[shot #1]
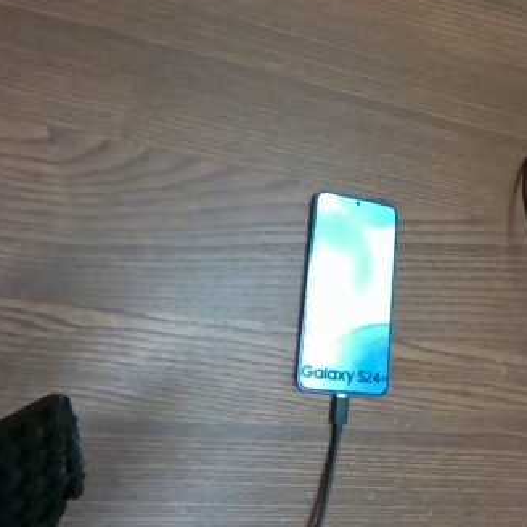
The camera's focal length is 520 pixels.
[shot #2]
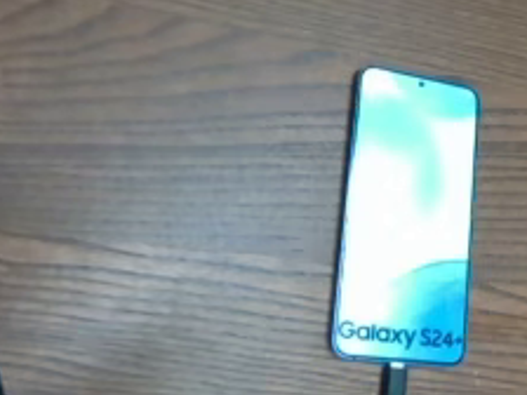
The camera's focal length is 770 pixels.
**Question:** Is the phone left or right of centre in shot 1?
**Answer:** right

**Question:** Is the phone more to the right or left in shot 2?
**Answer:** right

